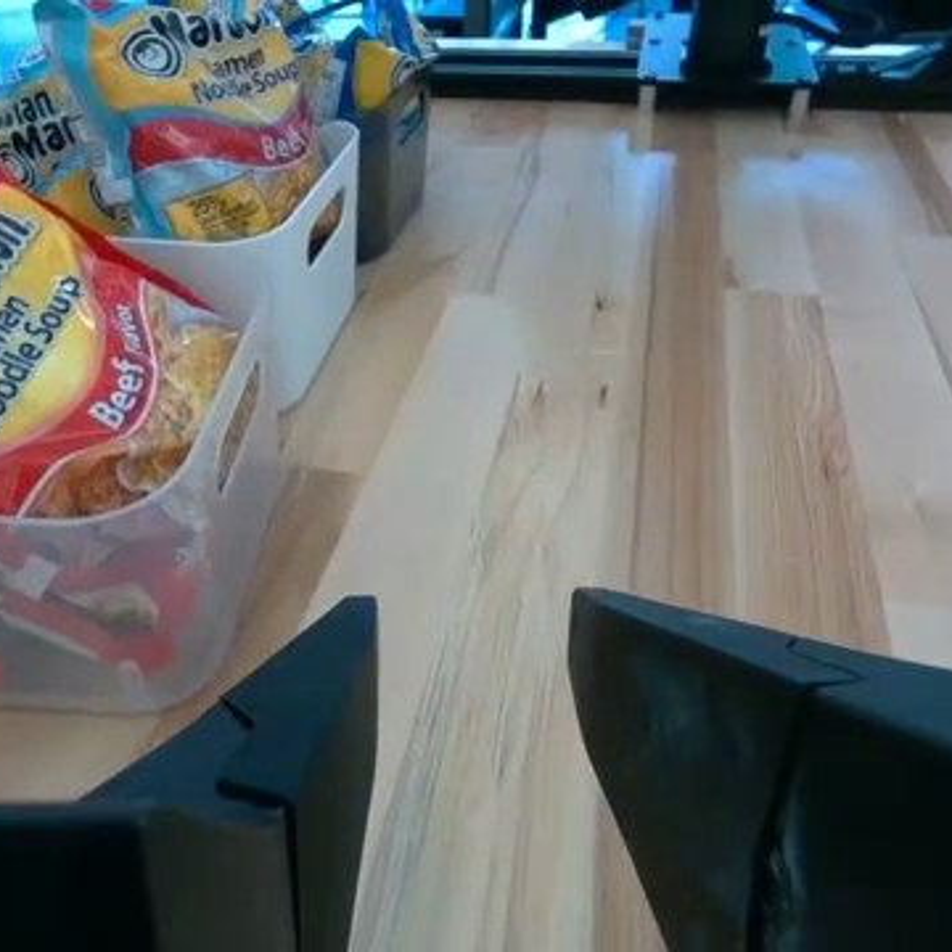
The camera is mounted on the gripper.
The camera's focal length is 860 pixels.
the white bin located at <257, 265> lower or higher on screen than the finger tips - higher
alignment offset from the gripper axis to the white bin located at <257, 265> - 6 centimeters to the left / 2 centimeters up
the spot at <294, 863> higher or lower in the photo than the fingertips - lower
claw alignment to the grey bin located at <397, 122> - 1 centimeter to the left / 8 centimeters up
